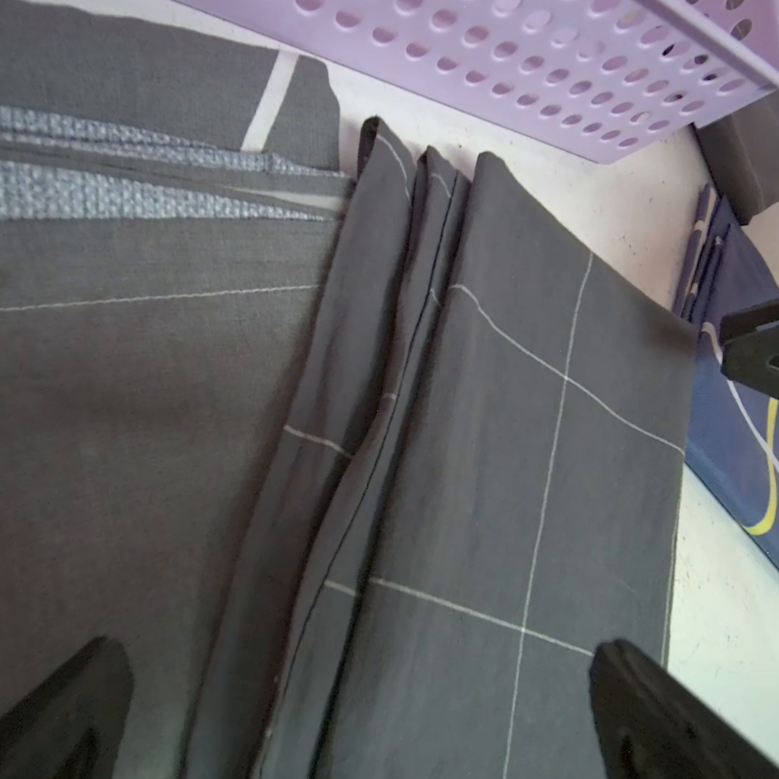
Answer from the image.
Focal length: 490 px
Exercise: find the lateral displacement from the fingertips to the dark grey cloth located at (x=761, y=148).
0.289 m to the right
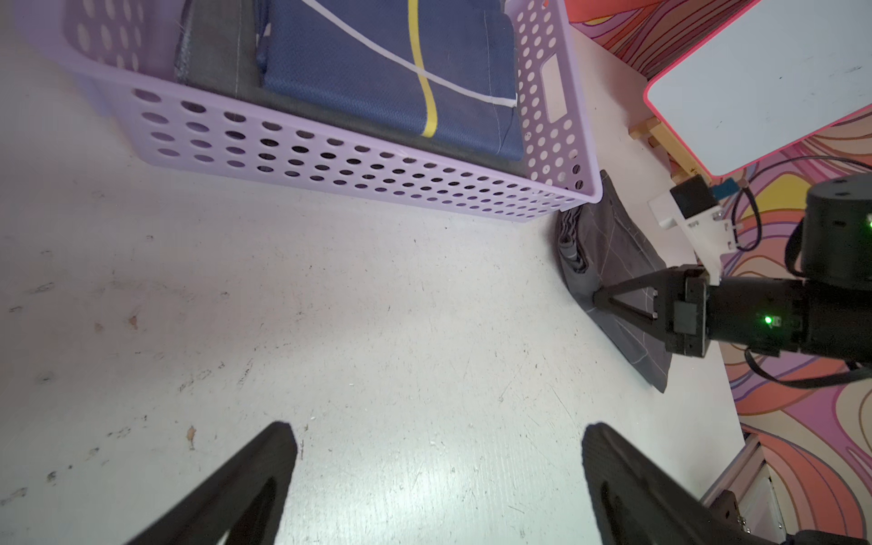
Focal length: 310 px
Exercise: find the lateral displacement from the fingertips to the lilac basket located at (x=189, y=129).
0.114 m to the left
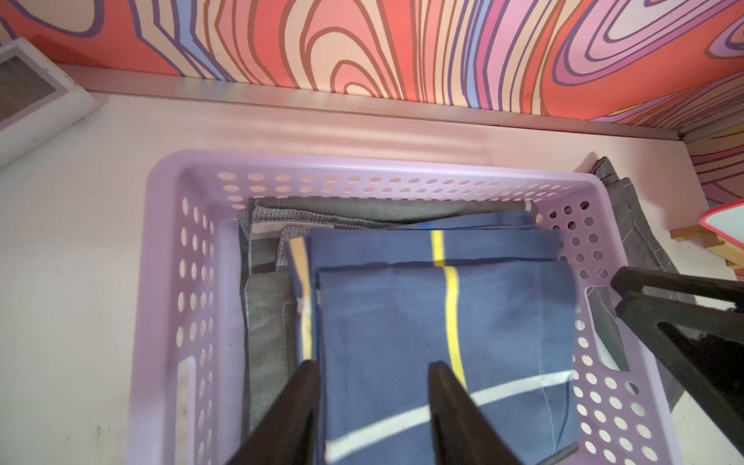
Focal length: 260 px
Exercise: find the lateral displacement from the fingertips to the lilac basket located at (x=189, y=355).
0.090 m to the left
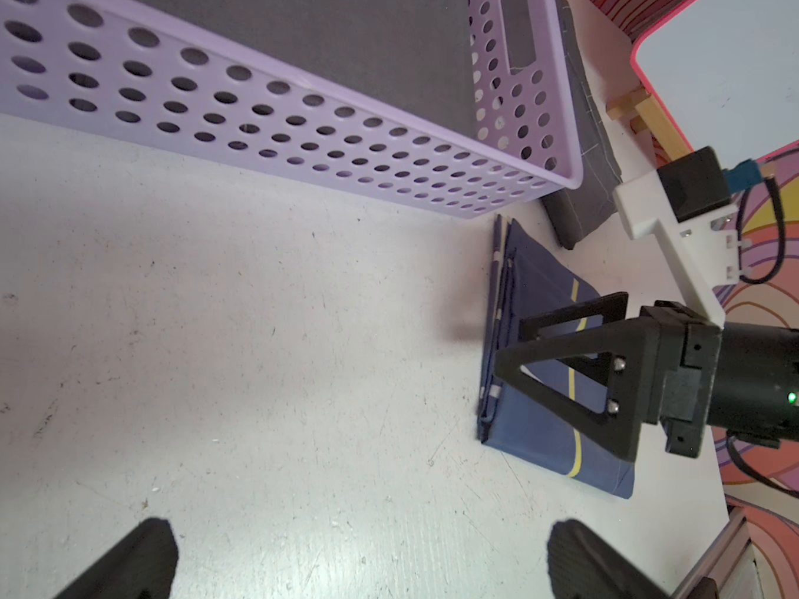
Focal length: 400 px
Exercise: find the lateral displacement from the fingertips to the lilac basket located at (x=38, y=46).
0.098 m to the left
